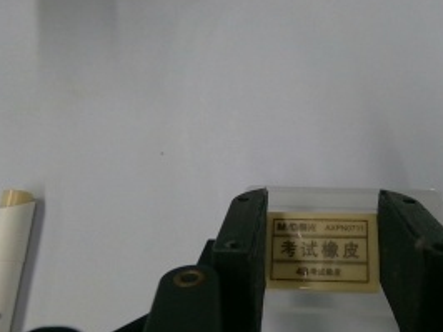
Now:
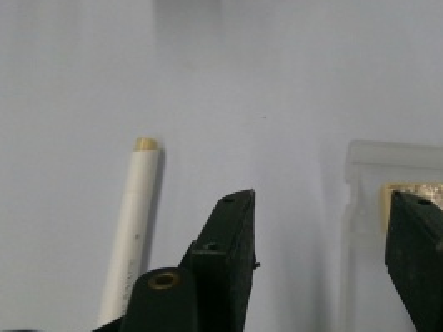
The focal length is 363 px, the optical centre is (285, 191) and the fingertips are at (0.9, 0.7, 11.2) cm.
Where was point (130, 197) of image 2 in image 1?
out of view
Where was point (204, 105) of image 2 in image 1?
[91, 143]
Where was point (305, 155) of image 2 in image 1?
[208, 202]
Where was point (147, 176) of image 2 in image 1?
[15, 238]
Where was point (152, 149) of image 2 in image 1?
[24, 202]
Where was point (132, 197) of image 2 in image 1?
out of view
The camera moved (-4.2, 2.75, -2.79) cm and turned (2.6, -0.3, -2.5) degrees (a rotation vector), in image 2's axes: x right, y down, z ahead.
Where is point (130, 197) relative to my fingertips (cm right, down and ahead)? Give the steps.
Same point in image 1: out of view, so can't triangulate
Estimated depth ≈ 16.3 cm
Right of the camera = (x - centre x) × depth / focal length = (130 - 285) × 16.3 / 363 = -7.0 cm
Down from the camera = (y - centre y) × depth / focal length = (197 - 191) × 16.3 / 363 = 0.3 cm
From the fingertips = (right, down, depth) - fingertips = (-7.0, 0.3, 16.3) - (0.9, 0.7, 11.2) = (-7.9, -0.4, 5.1) cm
Between the fingers? no
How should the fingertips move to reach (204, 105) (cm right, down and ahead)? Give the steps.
Same point in image 1: (91, 143)
Lens distortion: small
Corrected for the turn = (91, 143) rotated by (-2.6, 0.3, 2.5) degrees = (96, 151)
Shift in x = 96 - 204 = -108 px
Pixels from centre = 96 - 285 = -189 px
Depth = (focal length × move right - pixels from centre × move ahead) / shift = (363 × (-4.2) - (-189) × (-2.79)) / (-108) = (-1524.6 - 527.31) / (-108) = -2051.91 / (-108) = 19.0 cm
Right of the camera = (x - centre x) × depth / focal length = (204 - 285) × 19.0 / 363 = -4.2 cm
Down from the camera = (y - centre y) × depth / focal length = (105 - 191) × 19.0 / 363 = -4.5 cm
From the fingertips = (right, down, depth) - fingertips = (-4.2, -4.5, 19.0) - (0.9, 0.7, 11.2) = (-5.1, -5.2, 7.8) cm
Between the fingers? no
